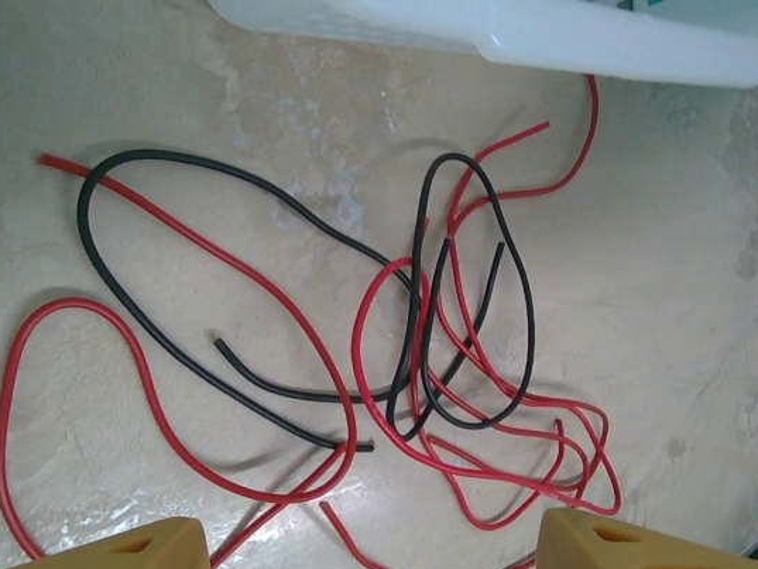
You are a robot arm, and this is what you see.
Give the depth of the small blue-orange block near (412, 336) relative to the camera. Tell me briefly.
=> I can't answer that: there isn't a small blue-orange block in the photo.
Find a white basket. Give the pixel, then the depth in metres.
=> (552, 36), 0.131 m
